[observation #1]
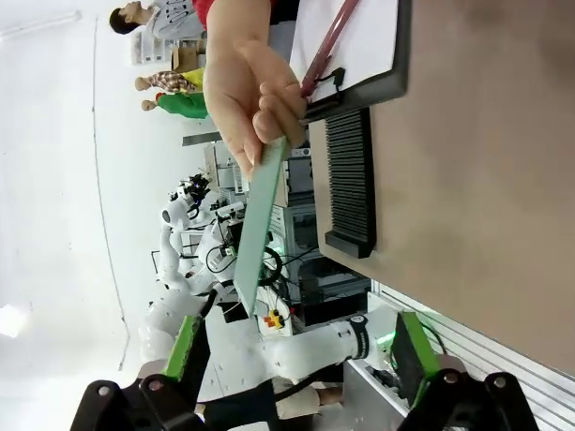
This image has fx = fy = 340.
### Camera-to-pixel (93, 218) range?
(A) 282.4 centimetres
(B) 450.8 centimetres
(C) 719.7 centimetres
(B)

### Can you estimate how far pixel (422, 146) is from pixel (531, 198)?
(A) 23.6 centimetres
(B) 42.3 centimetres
(A)

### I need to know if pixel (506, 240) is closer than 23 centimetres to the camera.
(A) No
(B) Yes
(A)

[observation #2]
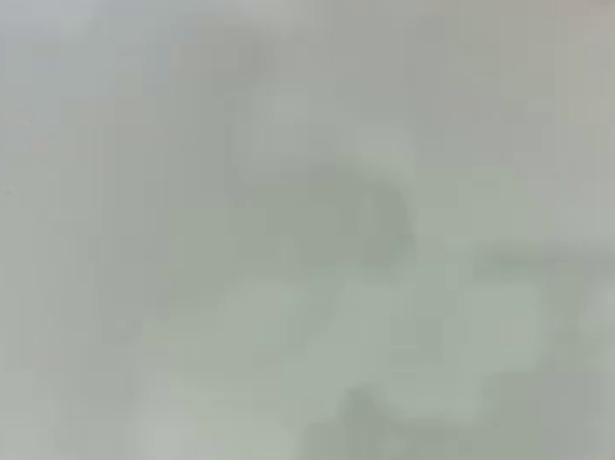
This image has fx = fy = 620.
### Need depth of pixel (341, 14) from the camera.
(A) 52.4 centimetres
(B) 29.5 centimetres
(B)

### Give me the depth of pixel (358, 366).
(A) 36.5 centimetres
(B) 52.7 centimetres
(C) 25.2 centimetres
(C)

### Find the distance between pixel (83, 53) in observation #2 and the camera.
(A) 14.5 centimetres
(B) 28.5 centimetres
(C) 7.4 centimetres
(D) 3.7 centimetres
(B)

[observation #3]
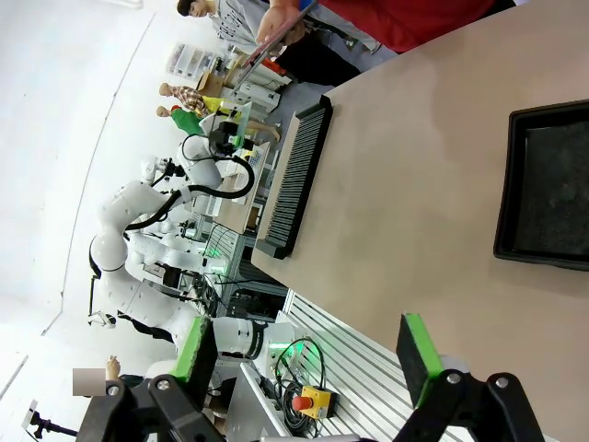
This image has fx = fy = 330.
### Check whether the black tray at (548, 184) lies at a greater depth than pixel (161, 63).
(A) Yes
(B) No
(B)

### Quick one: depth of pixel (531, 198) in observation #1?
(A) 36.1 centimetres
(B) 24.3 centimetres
(A)

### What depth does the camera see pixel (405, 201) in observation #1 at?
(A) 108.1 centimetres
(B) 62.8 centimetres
(B)

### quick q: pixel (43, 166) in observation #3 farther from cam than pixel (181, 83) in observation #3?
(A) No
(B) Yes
(A)

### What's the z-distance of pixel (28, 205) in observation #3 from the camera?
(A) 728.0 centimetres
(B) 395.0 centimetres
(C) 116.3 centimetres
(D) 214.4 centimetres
(B)

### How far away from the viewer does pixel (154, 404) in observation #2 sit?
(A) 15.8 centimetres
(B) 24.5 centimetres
(B)

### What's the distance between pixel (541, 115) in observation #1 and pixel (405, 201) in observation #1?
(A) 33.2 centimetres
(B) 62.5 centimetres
(A)

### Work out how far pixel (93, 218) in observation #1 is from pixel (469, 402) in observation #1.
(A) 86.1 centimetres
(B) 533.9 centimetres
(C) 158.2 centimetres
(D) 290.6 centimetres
(B)

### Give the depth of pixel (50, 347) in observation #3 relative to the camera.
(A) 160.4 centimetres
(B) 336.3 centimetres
(B)

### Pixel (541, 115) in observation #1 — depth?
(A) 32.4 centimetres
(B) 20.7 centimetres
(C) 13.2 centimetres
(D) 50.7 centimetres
(A)

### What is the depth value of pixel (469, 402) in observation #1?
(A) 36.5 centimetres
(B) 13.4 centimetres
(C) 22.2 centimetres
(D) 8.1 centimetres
(D)

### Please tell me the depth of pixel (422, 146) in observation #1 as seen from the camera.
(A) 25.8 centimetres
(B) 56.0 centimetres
(B)

